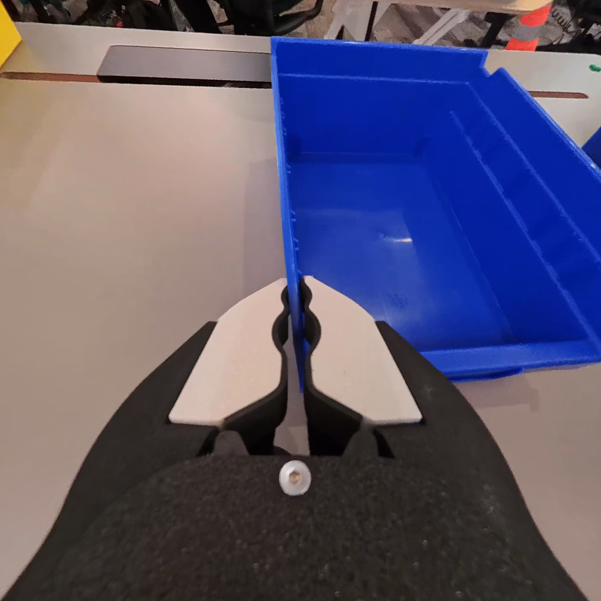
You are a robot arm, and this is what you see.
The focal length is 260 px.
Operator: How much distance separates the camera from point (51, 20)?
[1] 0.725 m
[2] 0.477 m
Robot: 1
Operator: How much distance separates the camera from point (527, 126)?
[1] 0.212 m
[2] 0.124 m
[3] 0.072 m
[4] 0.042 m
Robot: 1
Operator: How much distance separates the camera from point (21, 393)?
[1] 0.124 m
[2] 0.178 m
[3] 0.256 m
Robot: 2
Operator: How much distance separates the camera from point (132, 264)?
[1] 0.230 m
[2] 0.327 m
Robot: 1
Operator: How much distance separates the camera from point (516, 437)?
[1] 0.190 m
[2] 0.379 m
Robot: 1
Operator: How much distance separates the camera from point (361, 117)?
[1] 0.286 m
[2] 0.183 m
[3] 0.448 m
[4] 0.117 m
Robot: 1
